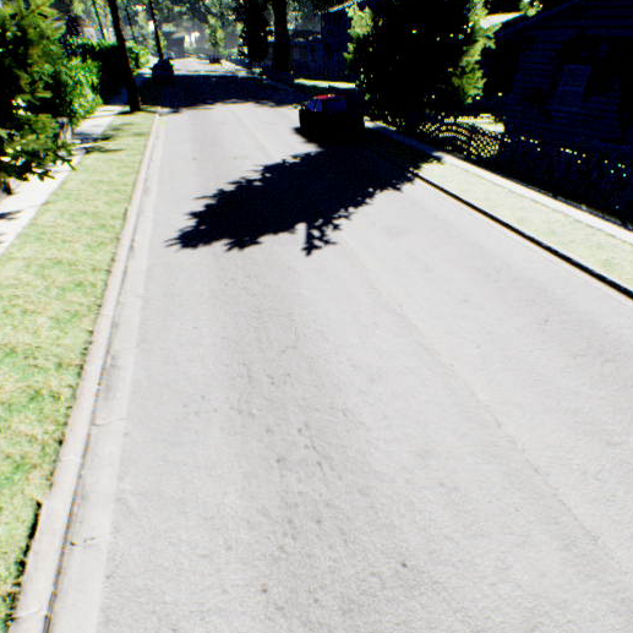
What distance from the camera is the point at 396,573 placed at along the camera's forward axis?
309 cm

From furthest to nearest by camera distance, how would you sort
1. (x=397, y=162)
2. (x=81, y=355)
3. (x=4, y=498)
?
(x=397, y=162) → (x=81, y=355) → (x=4, y=498)

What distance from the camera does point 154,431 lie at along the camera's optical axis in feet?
14.3

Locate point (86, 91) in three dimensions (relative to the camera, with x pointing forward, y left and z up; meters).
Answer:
(21.89, 11.93, 11.76)

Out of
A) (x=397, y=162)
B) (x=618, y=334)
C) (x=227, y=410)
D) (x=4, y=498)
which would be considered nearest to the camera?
(x=4, y=498)

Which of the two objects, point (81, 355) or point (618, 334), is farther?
point (618, 334)

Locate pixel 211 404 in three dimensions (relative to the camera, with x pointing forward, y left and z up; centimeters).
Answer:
(469, 122, -104)

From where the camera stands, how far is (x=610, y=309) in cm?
651

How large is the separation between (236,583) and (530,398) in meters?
3.85

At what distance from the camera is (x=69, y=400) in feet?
15.1

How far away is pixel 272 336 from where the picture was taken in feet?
19.1

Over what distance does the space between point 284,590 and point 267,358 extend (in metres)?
2.87

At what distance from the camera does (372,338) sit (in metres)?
5.76

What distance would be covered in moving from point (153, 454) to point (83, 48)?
75835 mm

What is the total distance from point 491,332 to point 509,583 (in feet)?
12.0

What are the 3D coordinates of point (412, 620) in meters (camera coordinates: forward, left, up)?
(2.82, -0.72, -2.28)

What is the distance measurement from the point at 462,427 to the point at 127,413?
3807mm

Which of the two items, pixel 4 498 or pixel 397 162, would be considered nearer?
pixel 4 498

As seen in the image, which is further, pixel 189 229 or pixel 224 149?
pixel 224 149

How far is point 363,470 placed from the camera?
3.89 metres

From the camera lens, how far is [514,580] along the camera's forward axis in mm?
3011

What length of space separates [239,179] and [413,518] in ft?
38.1

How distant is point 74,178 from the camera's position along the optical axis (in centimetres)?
1200
